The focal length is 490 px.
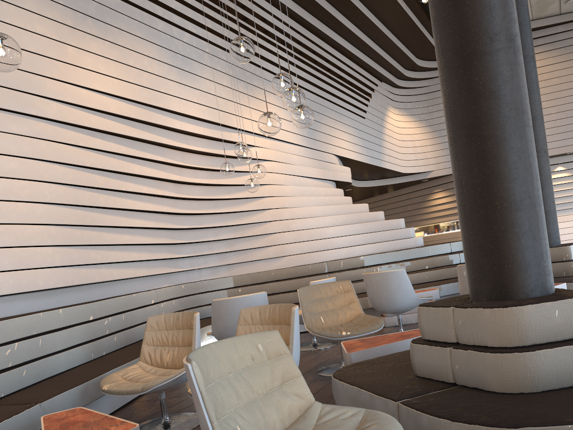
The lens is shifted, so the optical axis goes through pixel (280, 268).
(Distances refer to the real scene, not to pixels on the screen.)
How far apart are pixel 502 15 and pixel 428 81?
1265 centimetres

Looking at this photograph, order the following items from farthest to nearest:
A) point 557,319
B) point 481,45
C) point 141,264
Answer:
point 141,264
point 481,45
point 557,319

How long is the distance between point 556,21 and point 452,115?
13.1 m

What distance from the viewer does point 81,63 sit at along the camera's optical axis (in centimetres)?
455

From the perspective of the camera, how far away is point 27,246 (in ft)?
13.2

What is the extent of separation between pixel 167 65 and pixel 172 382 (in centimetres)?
388

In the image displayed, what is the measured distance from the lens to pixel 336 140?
9607 mm

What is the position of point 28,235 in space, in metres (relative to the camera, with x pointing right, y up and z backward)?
(-2.02, 0.26, -3.95)

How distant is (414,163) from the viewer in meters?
13.8

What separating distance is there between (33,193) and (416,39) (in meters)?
10.6

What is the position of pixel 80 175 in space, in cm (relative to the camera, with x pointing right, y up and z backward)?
(-184, 86, -454)

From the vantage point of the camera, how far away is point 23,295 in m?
4.00

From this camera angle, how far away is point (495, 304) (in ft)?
7.10

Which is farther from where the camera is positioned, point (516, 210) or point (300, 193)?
point (300, 193)

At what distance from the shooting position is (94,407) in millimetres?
3790

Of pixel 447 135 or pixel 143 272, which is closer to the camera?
pixel 447 135

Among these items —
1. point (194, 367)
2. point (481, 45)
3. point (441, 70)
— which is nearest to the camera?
point (194, 367)

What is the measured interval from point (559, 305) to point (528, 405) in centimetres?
45

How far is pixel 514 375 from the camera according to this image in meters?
2.01

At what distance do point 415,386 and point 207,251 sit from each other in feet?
16.1

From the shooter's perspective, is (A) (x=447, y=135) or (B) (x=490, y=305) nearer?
(B) (x=490, y=305)

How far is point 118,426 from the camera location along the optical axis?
2365 mm

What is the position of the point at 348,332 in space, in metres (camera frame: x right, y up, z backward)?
(0.55, -0.52, -4.05)
